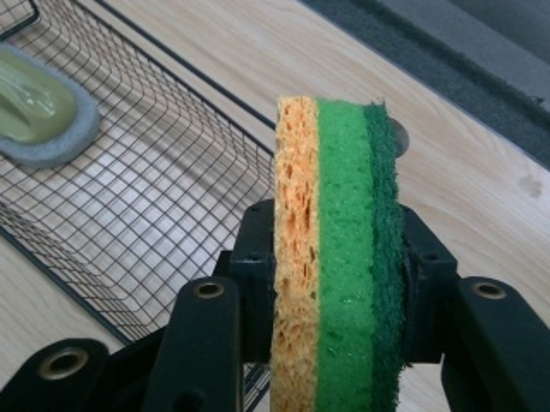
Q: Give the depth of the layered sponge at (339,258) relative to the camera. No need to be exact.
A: The range from the camera to the layered sponge at (339,258) is 7 cm.
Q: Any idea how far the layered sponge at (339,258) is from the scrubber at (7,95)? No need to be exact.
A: Straight-line distance, the layered sponge at (339,258) to the scrubber at (7,95): 31 cm.
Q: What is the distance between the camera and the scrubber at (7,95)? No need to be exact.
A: The distance from the camera to the scrubber at (7,95) is 28 cm.
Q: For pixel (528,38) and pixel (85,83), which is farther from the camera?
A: Of pixel (528,38) and pixel (85,83), the more distant from the viewpoint is pixel (528,38).
